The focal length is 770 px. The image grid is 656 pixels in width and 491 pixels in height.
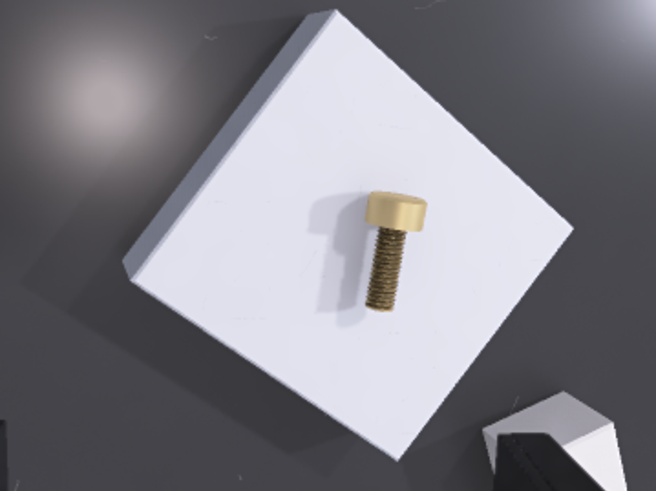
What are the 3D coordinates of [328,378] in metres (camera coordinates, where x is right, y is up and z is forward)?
(0.000, -0.037, 0.215)

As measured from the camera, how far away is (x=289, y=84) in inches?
7.57

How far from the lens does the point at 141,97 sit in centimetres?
20.2

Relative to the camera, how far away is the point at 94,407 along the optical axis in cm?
21.7

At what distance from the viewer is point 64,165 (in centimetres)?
19.9

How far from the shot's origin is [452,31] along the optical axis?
9.05 inches

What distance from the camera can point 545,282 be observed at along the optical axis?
0.261 metres

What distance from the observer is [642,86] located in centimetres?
25.7

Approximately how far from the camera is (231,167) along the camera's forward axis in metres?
0.192
